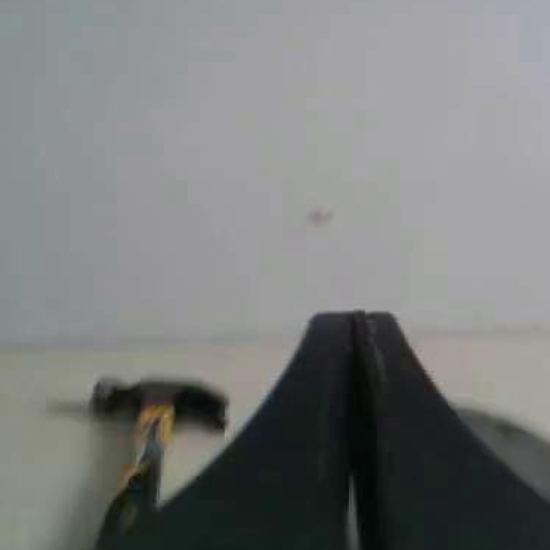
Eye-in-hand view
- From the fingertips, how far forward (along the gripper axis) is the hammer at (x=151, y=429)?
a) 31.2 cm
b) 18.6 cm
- a)
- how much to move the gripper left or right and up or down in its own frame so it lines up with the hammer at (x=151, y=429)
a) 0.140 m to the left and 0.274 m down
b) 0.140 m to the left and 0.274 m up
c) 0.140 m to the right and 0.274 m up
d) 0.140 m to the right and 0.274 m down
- a)
